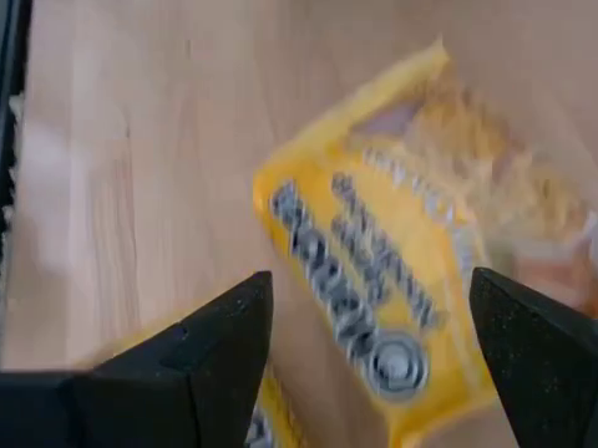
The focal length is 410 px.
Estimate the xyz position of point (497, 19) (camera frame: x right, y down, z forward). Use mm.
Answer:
(109, -112, 214)

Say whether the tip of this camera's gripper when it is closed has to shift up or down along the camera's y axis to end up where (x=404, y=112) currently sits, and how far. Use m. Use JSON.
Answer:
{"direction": "up", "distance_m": 0.067}

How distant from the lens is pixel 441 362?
0.440ft

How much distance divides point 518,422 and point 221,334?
64 mm

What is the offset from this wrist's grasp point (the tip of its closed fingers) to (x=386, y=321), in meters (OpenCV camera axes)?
(0.012, 0.016, 0.036)

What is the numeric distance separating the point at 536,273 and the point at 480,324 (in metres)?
0.053

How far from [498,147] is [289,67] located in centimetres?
14.3

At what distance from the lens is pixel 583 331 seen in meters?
0.067

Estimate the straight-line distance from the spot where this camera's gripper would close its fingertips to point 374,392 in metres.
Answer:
0.050

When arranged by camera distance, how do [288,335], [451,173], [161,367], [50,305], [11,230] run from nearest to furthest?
[161,367]
[451,173]
[288,335]
[50,305]
[11,230]

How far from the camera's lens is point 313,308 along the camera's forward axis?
19.0 cm

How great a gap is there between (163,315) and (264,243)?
6.4 centimetres

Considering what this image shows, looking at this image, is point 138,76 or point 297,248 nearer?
point 297,248

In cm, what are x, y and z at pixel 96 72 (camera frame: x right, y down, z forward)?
(-14.7, -11.1, 31.0)

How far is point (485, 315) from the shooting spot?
95 millimetres

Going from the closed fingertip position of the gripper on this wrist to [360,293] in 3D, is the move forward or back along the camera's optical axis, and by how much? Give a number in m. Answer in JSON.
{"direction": "forward", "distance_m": 0.043}

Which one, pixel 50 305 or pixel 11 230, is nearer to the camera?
pixel 50 305

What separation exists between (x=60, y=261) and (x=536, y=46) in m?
0.292

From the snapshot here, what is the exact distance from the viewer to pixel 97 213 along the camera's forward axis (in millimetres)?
258

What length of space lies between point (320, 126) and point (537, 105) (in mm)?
106

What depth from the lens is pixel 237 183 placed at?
231 millimetres

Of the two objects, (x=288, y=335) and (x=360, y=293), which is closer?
(x=360, y=293)

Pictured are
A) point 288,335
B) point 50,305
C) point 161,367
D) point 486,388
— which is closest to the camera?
point 161,367

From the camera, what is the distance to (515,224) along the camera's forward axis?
0.143m

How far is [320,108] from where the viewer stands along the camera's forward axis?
230mm

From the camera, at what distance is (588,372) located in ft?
0.199

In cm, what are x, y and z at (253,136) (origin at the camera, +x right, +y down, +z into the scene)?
(-2.6, -5.1, 23.9)
